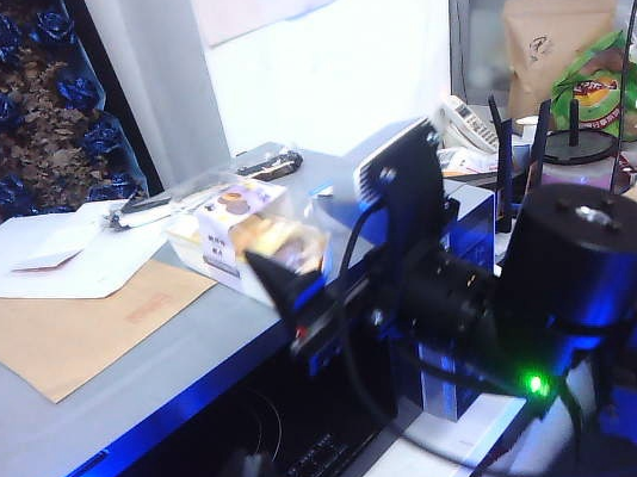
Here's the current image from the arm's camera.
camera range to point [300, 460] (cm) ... 53.5
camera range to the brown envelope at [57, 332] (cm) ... 39.8
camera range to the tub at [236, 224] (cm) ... 37.2
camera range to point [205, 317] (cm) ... 38.9
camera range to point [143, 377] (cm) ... 34.4
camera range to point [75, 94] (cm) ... 70.4
